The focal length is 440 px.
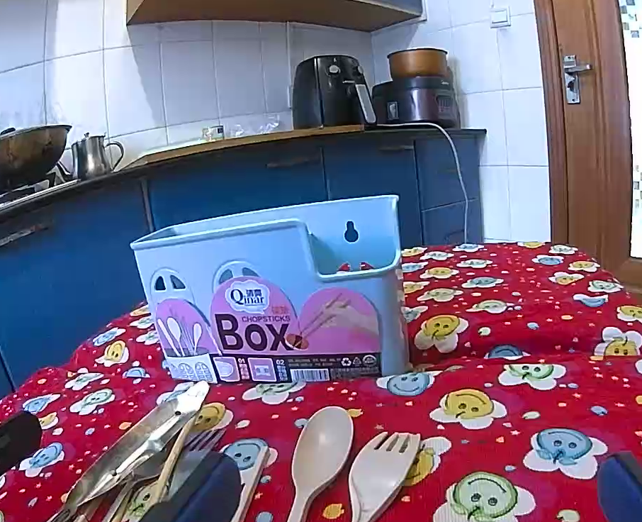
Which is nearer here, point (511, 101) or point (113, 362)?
point (113, 362)

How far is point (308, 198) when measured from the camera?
1.089 meters

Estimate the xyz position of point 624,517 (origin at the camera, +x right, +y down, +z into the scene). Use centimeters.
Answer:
(6.7, 5.7, 6.8)

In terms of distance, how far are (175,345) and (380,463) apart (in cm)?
19.2

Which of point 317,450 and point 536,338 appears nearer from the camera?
point 317,450

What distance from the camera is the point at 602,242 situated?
4.209 ft

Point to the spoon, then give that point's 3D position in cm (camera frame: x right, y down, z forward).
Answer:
(310, 477), at (-0.8, 9.3, 17.3)

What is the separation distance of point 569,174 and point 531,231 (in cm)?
27.5

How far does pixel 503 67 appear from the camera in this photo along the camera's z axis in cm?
141.3

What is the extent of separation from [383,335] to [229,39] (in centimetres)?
148.2

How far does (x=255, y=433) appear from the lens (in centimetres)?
22.8

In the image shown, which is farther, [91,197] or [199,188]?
[199,188]

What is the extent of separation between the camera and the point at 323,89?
132.7 cm

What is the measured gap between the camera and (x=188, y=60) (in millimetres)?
1333

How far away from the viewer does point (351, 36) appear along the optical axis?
1.749 meters

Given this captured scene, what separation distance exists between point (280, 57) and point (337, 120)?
1.486ft

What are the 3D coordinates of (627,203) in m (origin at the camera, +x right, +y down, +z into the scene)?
(0.996, -0.235, 1.184)

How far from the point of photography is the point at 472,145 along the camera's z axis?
60.47 inches
